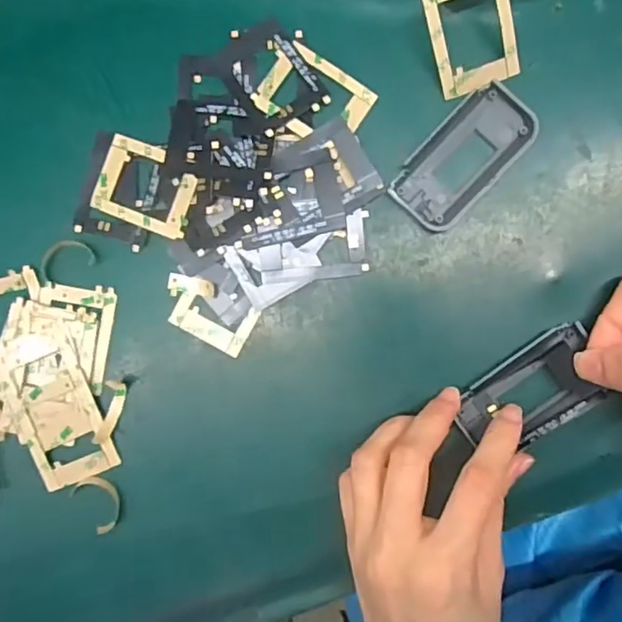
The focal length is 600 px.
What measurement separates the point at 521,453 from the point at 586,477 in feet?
0.130

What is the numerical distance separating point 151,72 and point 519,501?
28.2 cm

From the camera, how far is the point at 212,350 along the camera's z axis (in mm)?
305

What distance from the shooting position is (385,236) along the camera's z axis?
29.7 centimetres

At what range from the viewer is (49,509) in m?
0.311

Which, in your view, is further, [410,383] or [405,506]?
[410,383]

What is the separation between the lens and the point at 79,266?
30.9cm

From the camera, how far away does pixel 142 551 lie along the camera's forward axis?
0.308 metres

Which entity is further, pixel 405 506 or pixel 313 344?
pixel 313 344

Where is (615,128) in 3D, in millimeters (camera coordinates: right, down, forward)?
(153, -92, 289)

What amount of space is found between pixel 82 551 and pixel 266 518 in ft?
0.304

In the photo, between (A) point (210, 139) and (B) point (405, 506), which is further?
(A) point (210, 139)

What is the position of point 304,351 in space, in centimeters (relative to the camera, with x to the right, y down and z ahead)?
(-0.3, 2.0, 30.3)

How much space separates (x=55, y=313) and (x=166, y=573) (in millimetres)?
142

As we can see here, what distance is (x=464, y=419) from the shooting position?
29.3 centimetres

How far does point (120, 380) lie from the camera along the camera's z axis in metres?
0.308

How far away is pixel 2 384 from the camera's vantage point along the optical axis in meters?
0.310

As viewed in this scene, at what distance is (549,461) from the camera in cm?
28.8

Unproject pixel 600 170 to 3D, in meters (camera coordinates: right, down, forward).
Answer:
(0.145, -0.071, 0.290)

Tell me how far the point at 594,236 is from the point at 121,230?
237mm

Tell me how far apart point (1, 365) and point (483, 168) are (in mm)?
263
